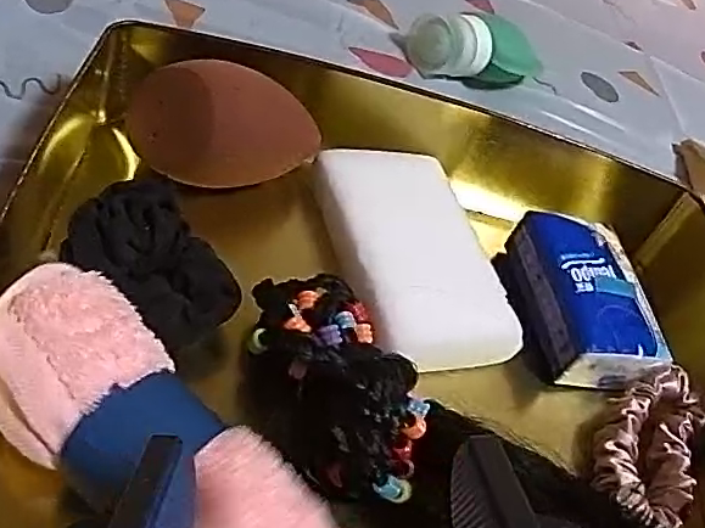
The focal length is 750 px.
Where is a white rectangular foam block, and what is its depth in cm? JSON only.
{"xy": [417, 257], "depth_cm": 27.1}
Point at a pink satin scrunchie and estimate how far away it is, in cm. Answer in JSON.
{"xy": [648, 450], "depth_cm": 26.3}
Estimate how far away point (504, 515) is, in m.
0.093
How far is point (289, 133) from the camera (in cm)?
27.8
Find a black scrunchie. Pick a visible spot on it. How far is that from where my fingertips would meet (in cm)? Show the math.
Where the fingertips would meet: pixel (320, 449), depth ≈ 13.1 cm
Black scrunchie: pixel (150, 250), depth ≈ 22.8 cm
Ahead = object depth − fingertip depth = 22.8 − 13.1 = 9.7 cm
Right of the fingertips ≈ -5.3 cm
Down from the fingertips ≈ -3.6 cm
Distance = √(ahead² + right² + down²) = √(9.7² + (-5.3)² + (-3.6)²) = 11.6 cm
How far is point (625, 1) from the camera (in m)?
0.656
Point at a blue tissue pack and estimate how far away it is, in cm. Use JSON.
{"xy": [596, 299], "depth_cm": 27.9}
